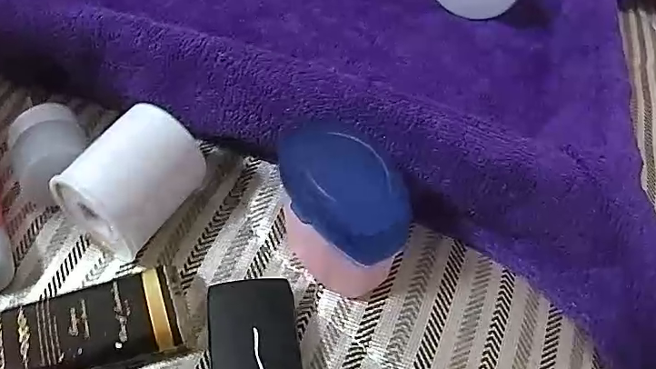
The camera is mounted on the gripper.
Query: Is the horizontal gap from the white cylindrical bottle seen at (129, 180) to the left edge bigger than half the image width?
1: yes
2: no
Result: 2
Query: Which horizontal direction in the image must a gripper holding the white cylindrical bottle seen at (129, 180) go to deliver it to the blue oval lid, right or left?
1: left
2: right
Result: 2
